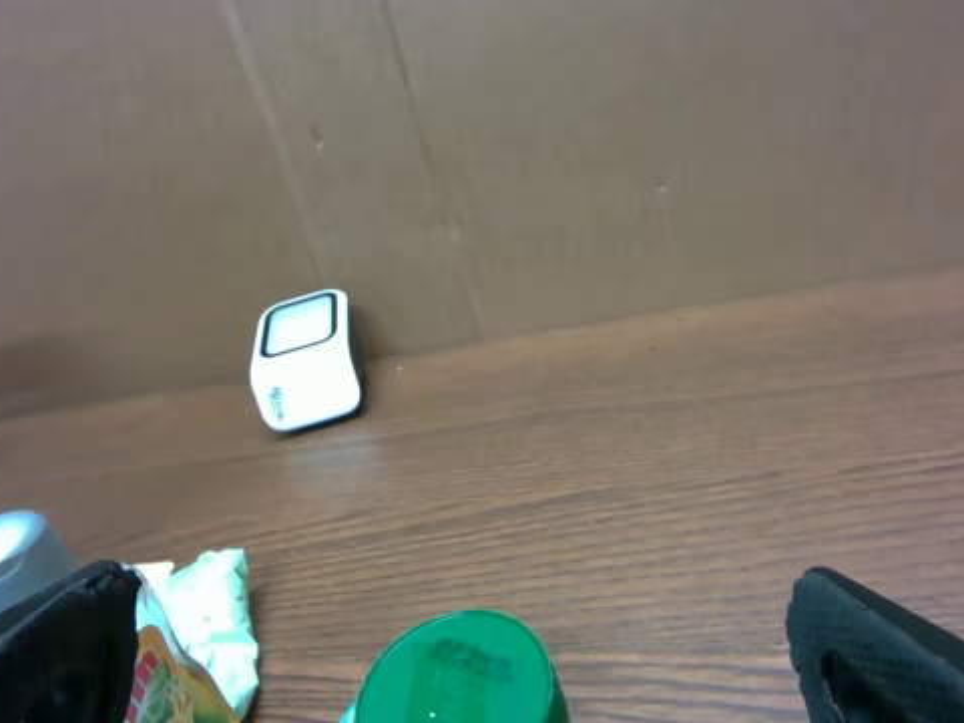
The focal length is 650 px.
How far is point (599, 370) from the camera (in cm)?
54.4
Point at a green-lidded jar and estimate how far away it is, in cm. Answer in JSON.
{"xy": [464, 671], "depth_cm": 20.9}
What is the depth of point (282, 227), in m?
0.651
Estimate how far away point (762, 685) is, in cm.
26.4
